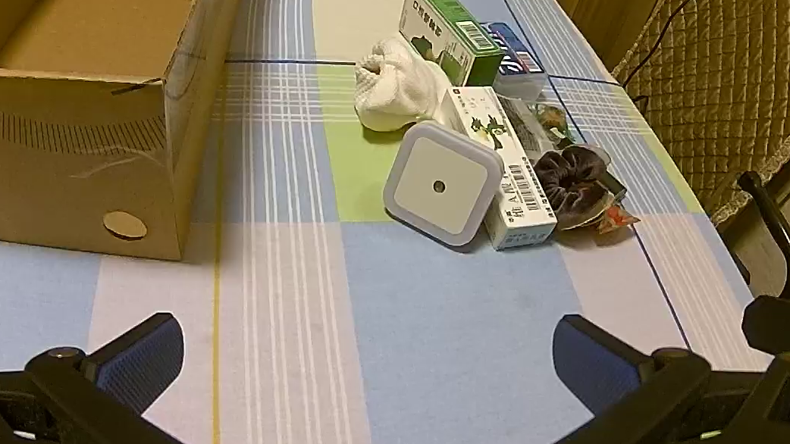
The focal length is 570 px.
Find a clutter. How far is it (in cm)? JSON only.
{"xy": [444, 177], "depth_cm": 34.1}
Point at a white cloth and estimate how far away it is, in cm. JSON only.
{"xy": [398, 89], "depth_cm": 39.5}
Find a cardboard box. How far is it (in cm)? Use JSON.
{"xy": [520, 215], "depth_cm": 35.0}
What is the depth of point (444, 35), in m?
0.460
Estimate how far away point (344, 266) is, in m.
0.334
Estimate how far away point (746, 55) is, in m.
0.760
